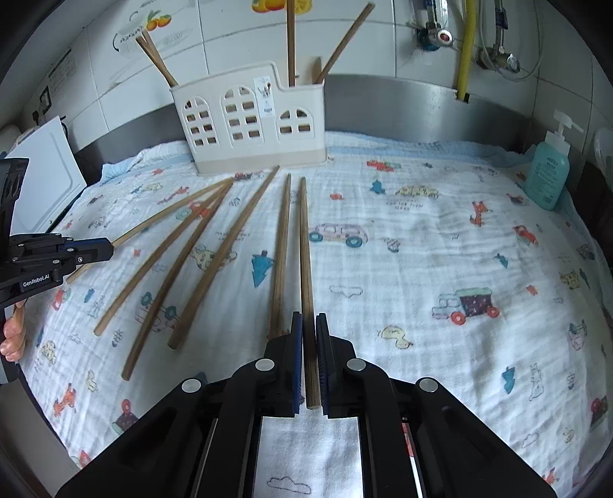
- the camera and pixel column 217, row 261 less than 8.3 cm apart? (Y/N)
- N
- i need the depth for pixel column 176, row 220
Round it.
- 23 cm
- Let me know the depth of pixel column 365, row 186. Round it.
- 24 cm
